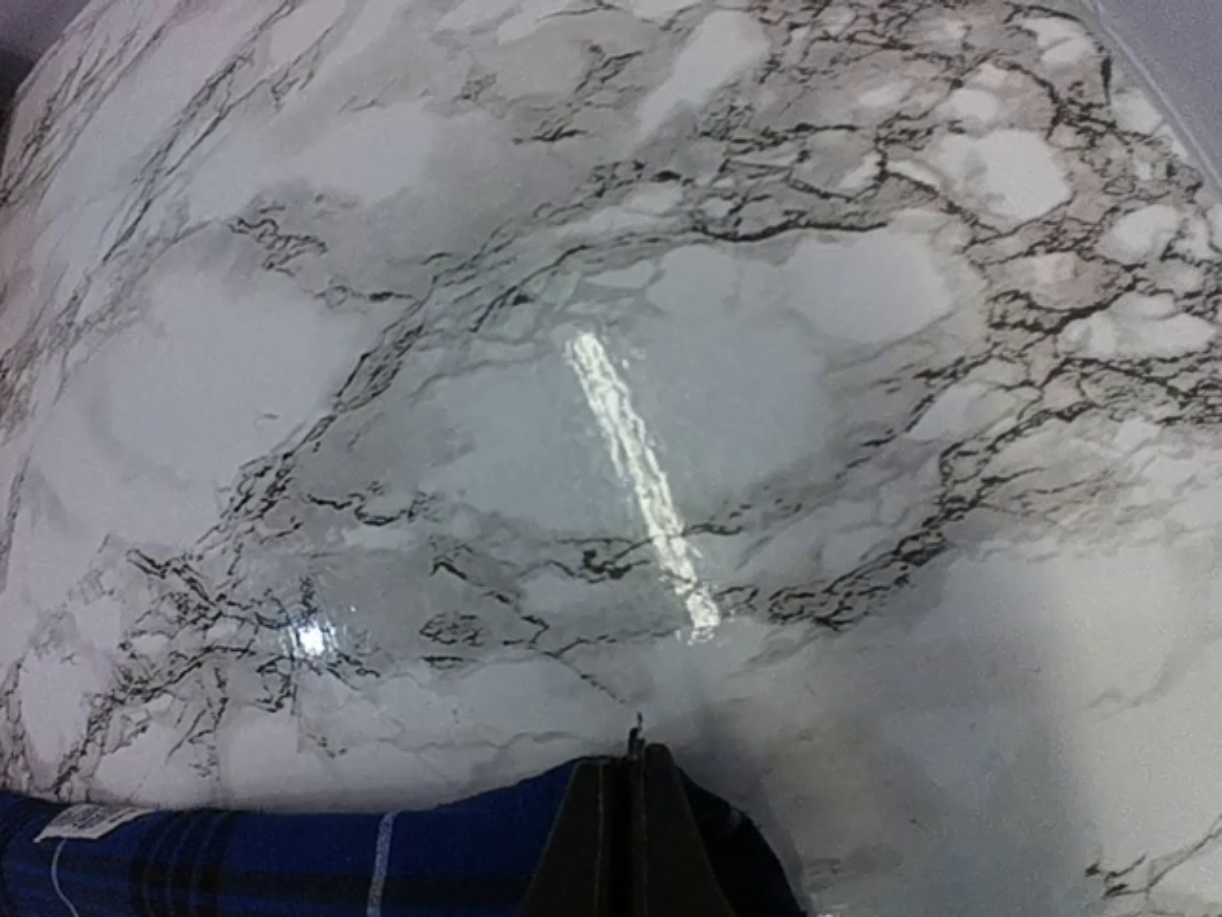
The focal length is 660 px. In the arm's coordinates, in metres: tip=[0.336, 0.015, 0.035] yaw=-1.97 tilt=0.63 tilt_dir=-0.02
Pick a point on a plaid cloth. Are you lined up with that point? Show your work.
Plaid cloth: pixel (464, 858)
Spot straight below the gripper: (637, 736)
Gap right in the picture ≈ -0.023 m
Gap up in the picture ≈ -0.016 m
Picture right, in the arm's axes = (cos(yaw), sin(yaw)) = (cos(-1.97), sin(-1.97)) = (-0.389, -0.921)
Picture up, in the arm's axes = (-sin(yaw), cos(yaw)) = (0.921, -0.389)
Move = gap right × picture right + gap up × picture up = -0.023 × (-0.389, -0.921) + (-0.016) × (0.921, -0.389) = (-0.006, 0.027) m
Target = tip + move = (0.336, 0.015) + (-0.006, 0.027) = (0.330, 0.042) m
Distance to move = √((-0.006)² + 0.027²) = 0.028 m
Lined up (within 0.02 m)? 0.028 ≥ 0.02, so no
